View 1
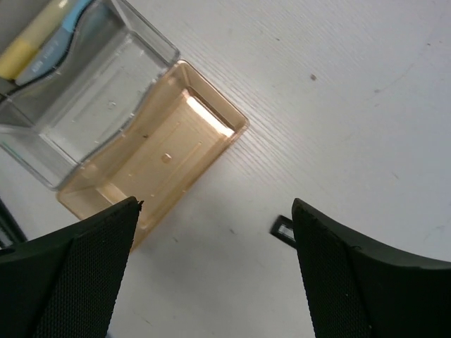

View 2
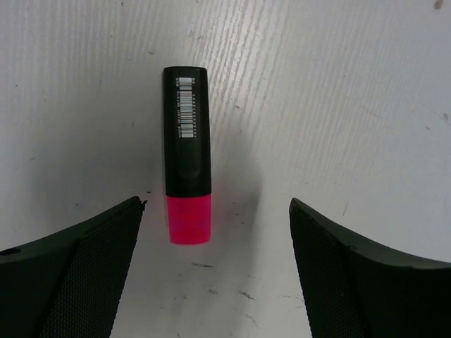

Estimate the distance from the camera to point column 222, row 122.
16.8 cm
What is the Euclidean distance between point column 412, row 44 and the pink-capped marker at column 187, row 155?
15.9 cm
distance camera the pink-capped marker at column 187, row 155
15.6 cm
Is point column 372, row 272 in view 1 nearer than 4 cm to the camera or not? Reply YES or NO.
NO
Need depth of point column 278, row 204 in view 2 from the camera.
19.0 cm
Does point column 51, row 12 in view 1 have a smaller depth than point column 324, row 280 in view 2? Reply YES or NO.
NO
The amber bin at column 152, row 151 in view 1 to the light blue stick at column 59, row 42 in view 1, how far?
13.8 cm
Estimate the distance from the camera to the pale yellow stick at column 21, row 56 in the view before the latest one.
26.4 cm
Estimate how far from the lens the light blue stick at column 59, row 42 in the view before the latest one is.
26.8 cm
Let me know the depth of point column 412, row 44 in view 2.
17.4 cm
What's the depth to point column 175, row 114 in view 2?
15.2 cm
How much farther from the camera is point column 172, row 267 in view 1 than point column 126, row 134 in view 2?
14.2 cm
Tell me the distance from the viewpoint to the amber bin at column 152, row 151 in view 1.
29.5 cm
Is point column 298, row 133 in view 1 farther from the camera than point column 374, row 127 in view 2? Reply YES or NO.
YES
